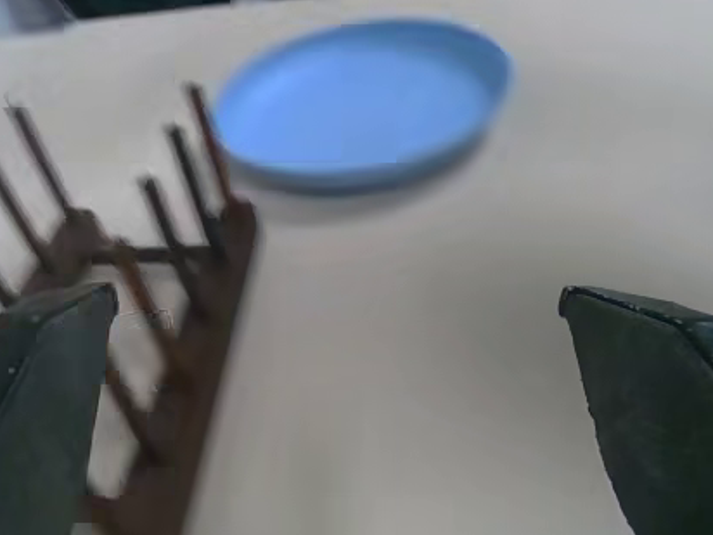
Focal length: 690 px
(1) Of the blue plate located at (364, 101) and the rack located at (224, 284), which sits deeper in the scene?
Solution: the blue plate
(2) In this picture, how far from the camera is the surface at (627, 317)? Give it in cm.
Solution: 9 centimetres
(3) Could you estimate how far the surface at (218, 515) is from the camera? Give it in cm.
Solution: 24 centimetres
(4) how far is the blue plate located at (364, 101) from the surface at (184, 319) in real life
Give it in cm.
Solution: 21 centimetres
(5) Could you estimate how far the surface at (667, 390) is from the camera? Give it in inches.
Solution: 3 inches
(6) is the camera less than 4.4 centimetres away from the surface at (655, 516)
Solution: no
